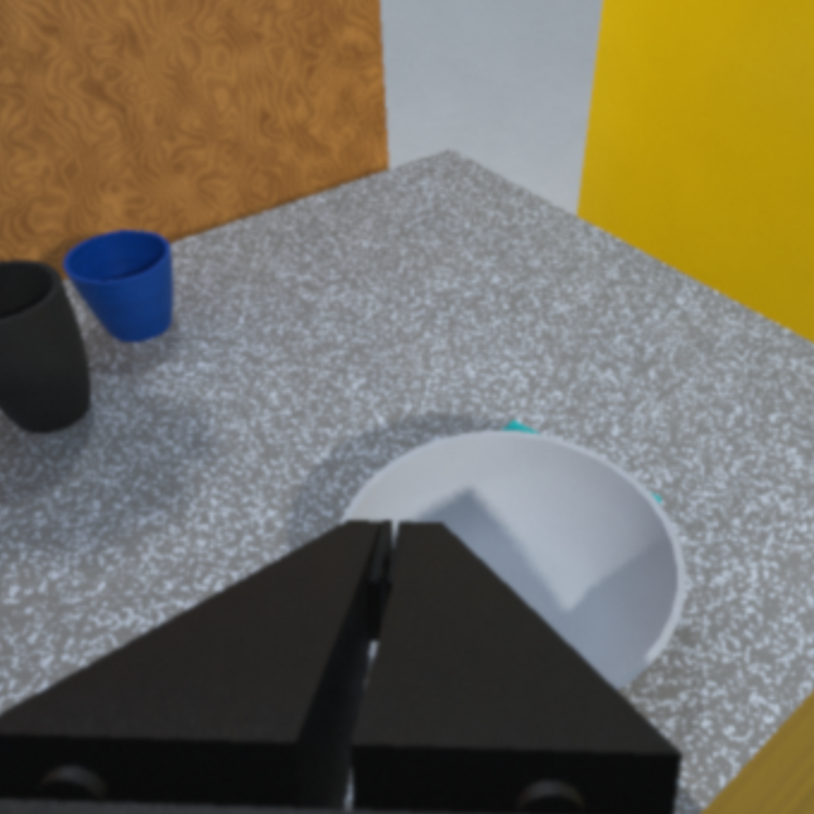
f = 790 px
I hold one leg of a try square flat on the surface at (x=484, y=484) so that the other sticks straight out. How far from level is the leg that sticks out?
roughly 42 deg

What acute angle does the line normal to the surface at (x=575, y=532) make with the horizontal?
roughly 52 deg

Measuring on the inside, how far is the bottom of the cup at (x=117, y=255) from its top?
roughly 40 millimeters

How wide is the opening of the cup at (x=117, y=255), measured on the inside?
roughly 48 millimeters

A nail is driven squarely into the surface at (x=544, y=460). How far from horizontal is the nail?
roughly 28 deg

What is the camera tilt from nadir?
roughly 49 deg

